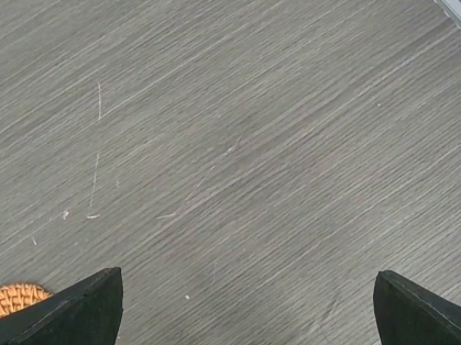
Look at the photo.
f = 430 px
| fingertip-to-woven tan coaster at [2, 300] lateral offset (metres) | left by 0.151 |
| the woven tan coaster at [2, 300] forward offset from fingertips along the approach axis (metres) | 0.052 |
